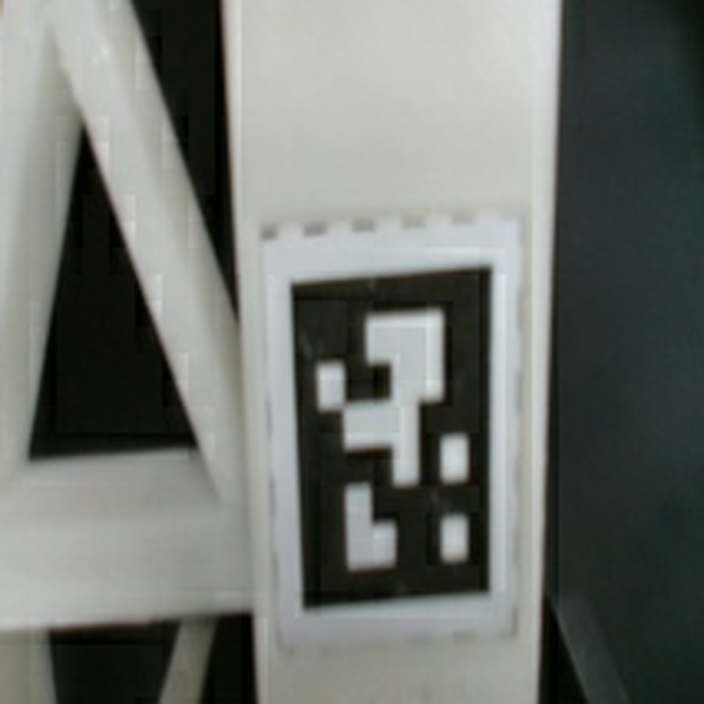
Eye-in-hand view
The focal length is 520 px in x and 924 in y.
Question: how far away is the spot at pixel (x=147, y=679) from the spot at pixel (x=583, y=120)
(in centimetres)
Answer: About 10.7 centimetres, straight-line.

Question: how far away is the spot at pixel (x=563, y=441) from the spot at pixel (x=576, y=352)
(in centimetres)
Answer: About 1.1 centimetres, straight-line.

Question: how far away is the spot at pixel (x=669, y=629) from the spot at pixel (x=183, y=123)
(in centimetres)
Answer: About 11.6 centimetres, straight-line.

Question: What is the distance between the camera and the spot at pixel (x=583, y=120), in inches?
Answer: Its depth is about 3.8 inches.

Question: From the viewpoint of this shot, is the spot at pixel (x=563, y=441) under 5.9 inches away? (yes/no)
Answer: yes

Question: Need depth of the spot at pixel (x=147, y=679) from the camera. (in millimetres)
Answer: 110 millimetres.

